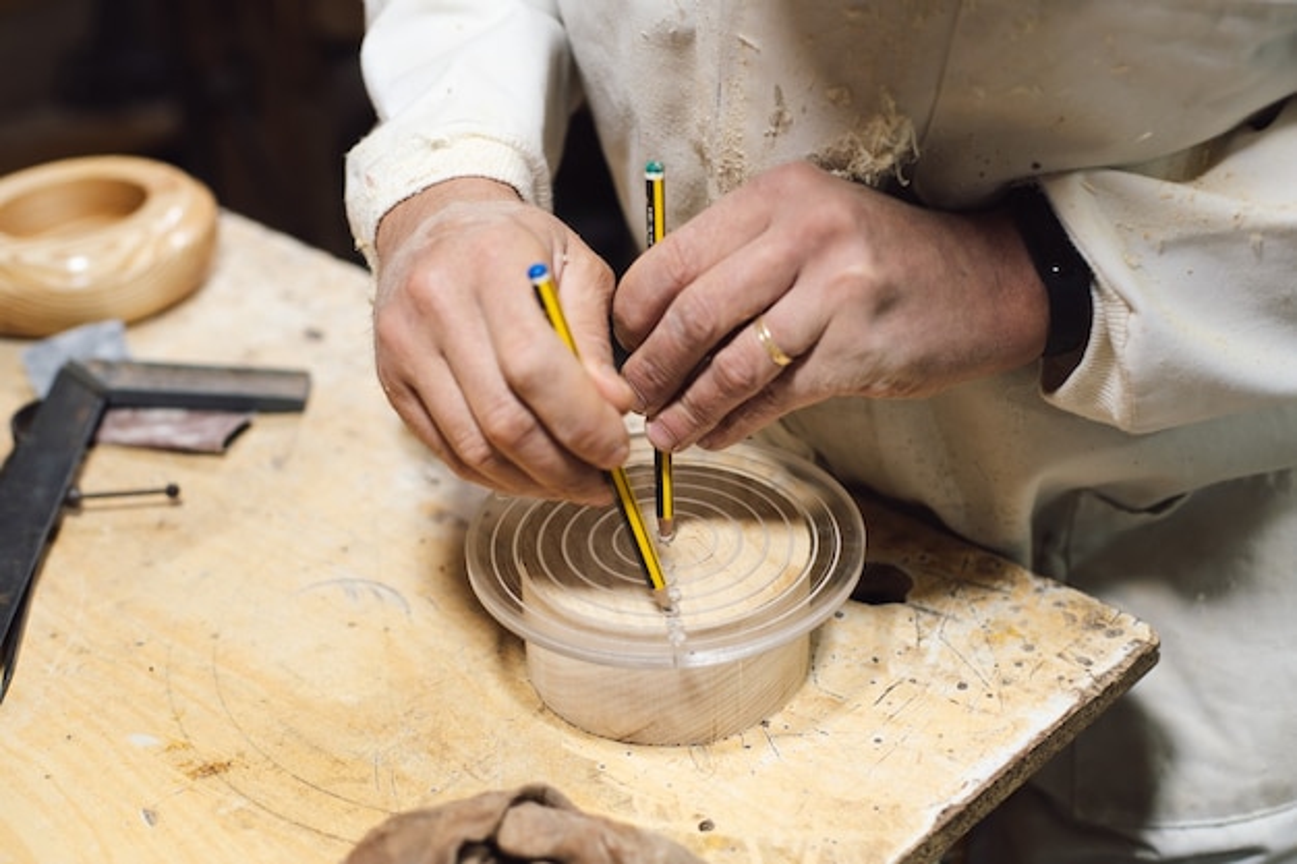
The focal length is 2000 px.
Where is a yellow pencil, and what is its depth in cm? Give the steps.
Location: (649, 241)
Opposite edges: (653, 162), (666, 539)
Size in pixels = √((666 − 653)² + (539 − 162)²) = 377 px
Physical size ≈ 15.0 cm
Depth = focal length × physical size ÷ size in pixels = 2000 × 15.0 ÷ 377 = 79.6 cm
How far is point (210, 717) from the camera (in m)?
0.81
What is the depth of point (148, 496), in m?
0.95
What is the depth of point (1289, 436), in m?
0.88
